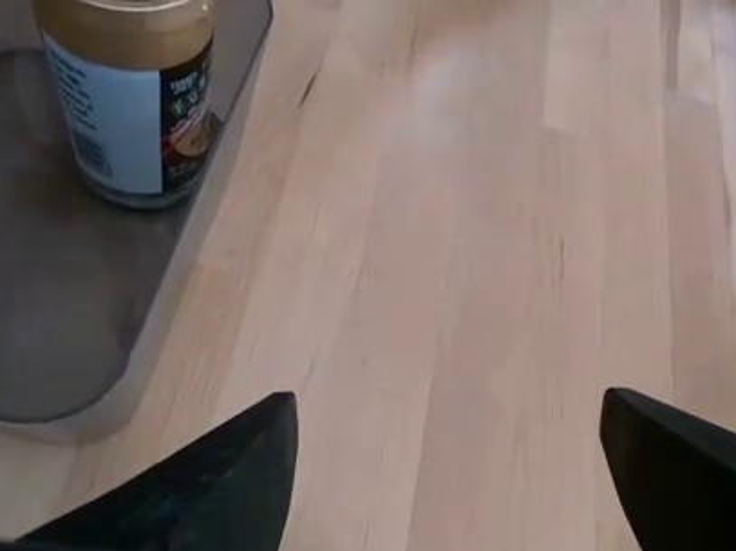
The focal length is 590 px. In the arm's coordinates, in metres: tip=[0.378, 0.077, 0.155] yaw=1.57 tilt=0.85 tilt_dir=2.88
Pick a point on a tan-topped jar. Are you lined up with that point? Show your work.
Tan-topped jar: pixel (127, 46)
Going straight down, the gripper lands at: (310, 523)
Offset right in the image: about -0.084 m
Offset up in the image: about 0.129 m
Image right, in the arm's axes = (cos(yaw), sin(yaw)) = (cos(1.57), sin(1.57)) = (0.001, 1.000)
Image up, in the arm's axes = (-sin(yaw), cos(yaw)) = (-1.000, 0.001)
Move = offset right * image right + offset up * image up = -0.084 * (0.001, 1.000) + 0.129 * (-1.000, 0.001) = (-0.129, -0.084) m
Goal = tip + move = (0.378, 0.077) + (-0.129, -0.084) = (0.249, -0.007) m
Length of the move = sqrt((-0.129)^2 + (-0.084)^2) = 0.154 m
Lined up (within 0.02 m)? 0.154 >= 0.02, so no
